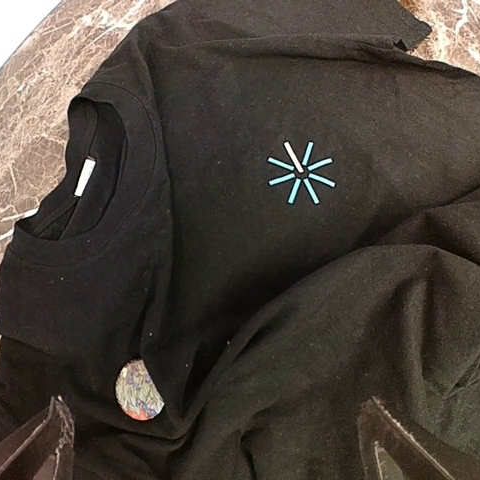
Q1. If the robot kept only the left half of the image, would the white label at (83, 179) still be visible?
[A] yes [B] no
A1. [A]

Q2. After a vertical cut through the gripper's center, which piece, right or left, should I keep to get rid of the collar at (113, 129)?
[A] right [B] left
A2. [A]

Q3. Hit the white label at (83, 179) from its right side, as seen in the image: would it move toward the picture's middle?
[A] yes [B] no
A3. [B]

